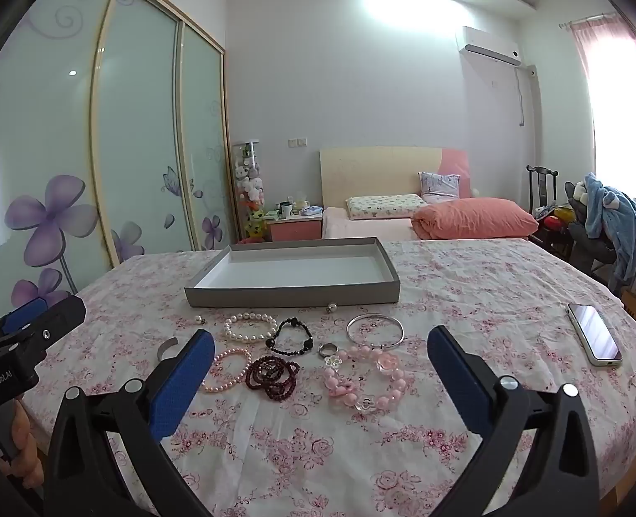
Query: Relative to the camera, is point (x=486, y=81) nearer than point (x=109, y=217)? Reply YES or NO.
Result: NO
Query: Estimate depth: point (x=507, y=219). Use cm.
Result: 111.8 cm
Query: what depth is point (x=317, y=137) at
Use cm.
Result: 222.2 cm
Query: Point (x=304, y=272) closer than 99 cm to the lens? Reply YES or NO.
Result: YES
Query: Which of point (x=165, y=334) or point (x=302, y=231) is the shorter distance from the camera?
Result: point (x=165, y=334)
